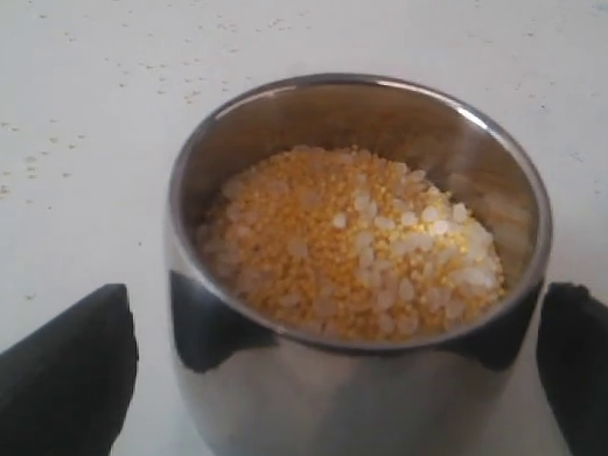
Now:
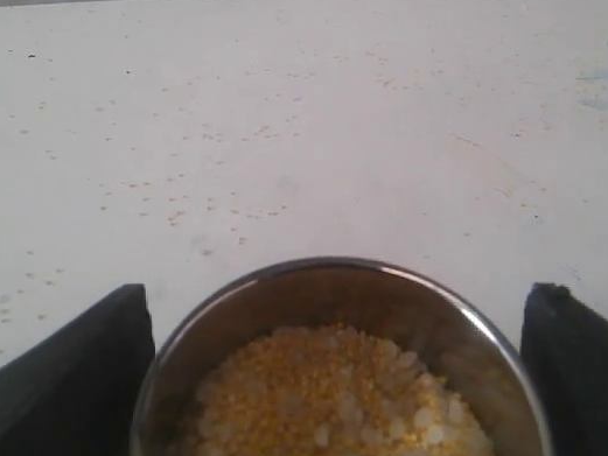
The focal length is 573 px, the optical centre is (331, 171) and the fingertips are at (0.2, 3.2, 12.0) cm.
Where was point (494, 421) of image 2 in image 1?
[495, 223]
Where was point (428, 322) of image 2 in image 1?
[438, 148]
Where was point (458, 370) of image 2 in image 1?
[463, 188]
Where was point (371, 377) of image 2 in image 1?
[383, 184]
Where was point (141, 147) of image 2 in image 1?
[157, 33]
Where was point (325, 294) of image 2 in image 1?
[339, 120]
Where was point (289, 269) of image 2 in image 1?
[303, 84]
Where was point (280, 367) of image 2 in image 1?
[300, 173]
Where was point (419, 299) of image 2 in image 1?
[425, 116]
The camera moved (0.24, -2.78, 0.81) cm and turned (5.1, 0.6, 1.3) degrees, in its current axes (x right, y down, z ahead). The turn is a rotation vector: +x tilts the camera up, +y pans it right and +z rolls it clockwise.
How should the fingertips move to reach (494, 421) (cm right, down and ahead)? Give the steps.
In image 1: (495, 223)
Lens distortion: small
Without the rotation = (495, 223) rotated by (-5.1, -0.6, -1.3) degrees = (492, 271)
Shift in y = 271 - 421 = -150 px
Pixels from centre = 271 - 171 = 100 px
Depth = (focal length * move down - pixels from centre * move ahead) / shift = (573 * (-2.78) - 100 * 0.81) / (-150) = (-1592.94 - 81) / (-150) = -1673.94 / (-150) = 11.2 cm
Right of the camera = (x - centre x) * depth / focal length = (494 - 331) * 11.2 / 573 = 3.2 cm
Down from the camera = (y - centre y) * depth / focal length = (421 - 171) * 11.2 / 573 = 4.9 cm
From the fingertips = (right, down, depth) - fingertips = (3.2, 4.9, 11.2) - (0.2, 3.2, 12.0) = (3.0, 1.7, -0.8) cm
Between the fingers? maybe
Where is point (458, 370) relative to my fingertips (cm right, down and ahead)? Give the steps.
In image 1: (463, 188)
Lens distortion: small
Without the rotation = (463, 188) rotated by (-5.1, -0.6, -1.3) degrees = (458, 236)
Shift in y = 236 - 370 = -134 px
Pixels from centre = 236 - 171 = 65 px
Depth = (focal length * move down - pixels from centre * move ahead) / shift = (573 * (-2.78) - 65 * 0.81) / (-134) = (-1592.94 - 52.65) / (-134) = -1645.59 / (-134) = 12.3 cm
Right of the camera = (x - centre x) * depth / focal length = (458 - 331) * 12.3 / 573 = 2.7 cm
Down from the camera = (y - centre y) * depth / focal length = (370 - 171) * 12.3 / 573 = 4.3 cm
From the fingertips = (right, down, depth) - fingertips = (2.7, 4.3, 12.3) - (0.2, 3.2, 12.0) = (2.5, 1.1, 0.3) cm
Between the fingers? maybe
